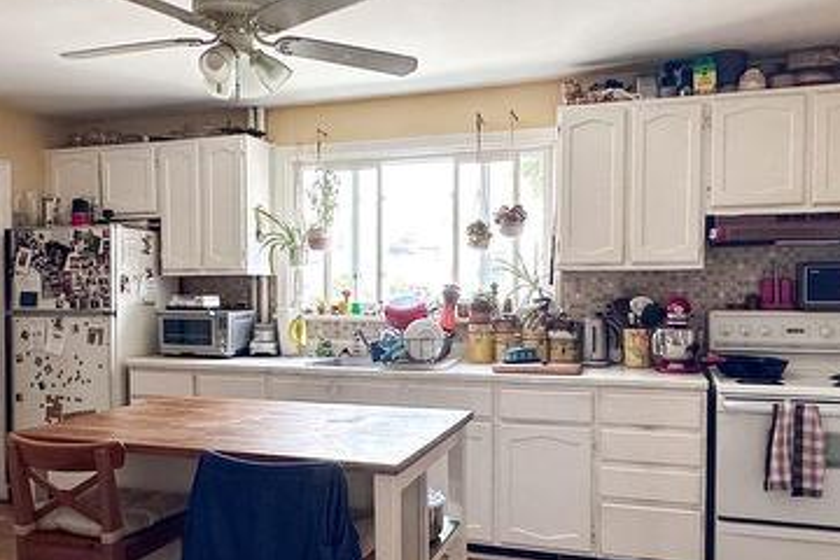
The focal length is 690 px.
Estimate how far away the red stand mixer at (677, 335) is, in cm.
337.5
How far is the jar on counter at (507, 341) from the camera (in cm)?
384.6
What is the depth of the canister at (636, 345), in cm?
352.0
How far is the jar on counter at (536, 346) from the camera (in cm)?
371.4
